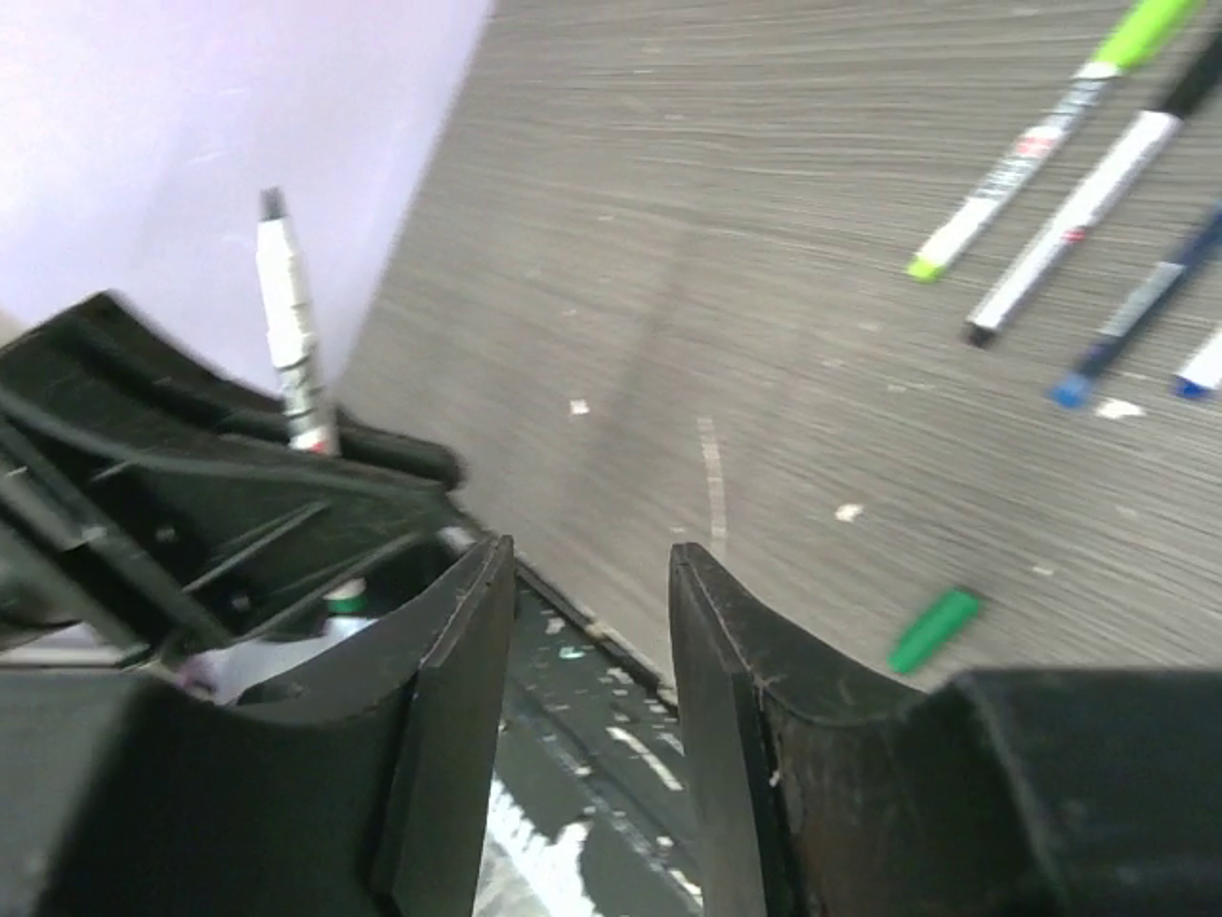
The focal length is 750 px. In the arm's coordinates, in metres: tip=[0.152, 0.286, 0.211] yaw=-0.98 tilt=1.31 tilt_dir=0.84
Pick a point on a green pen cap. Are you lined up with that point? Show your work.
Green pen cap: pixel (1135, 46)
Spot straight below the gripper: (942, 637)
Offset right in the picture ≈ 0.105 m
Offset up in the picture ≈ 0.209 m
Picture right, in the arm's axes = (cos(yaw), sin(yaw)) = (cos(-0.98), sin(-0.98)) = (0.557, -0.830)
Picture up, in the arm's axes = (-sin(yaw), cos(yaw)) = (0.830, 0.557)
Move = offset right * picture right + offset up * picture up = 0.105 * (0.557, -0.830) + 0.209 * (0.830, 0.557) = (0.232, 0.029) m
New position = tip + move = (0.152, 0.286) + (0.232, 0.029) = (0.384, 0.315) m
Length of the move = sqrt(0.232^2 + 0.029^2) = 0.234 m
Lined up (within 0.02 m)? 0.234 >= 0.02, so no
